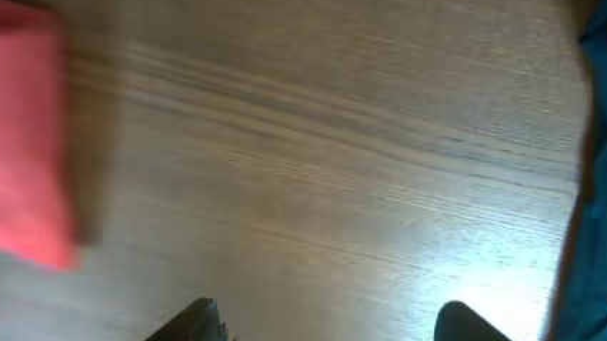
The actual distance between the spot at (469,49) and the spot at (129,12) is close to 20 cm.
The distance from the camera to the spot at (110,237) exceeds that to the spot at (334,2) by 8 cm.
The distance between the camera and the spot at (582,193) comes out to 28 cm.
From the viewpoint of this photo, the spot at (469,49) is 26 cm away.
